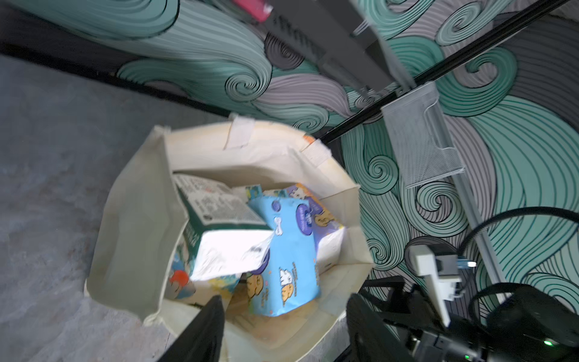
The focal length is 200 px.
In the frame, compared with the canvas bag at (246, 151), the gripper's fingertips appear lower.
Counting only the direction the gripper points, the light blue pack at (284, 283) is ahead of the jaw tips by 124mm.
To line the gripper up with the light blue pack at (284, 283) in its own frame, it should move 1mm left and 144mm down.
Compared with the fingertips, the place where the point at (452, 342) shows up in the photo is lower.
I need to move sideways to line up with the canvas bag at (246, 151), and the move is 55mm left.
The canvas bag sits 284mm from the camera.
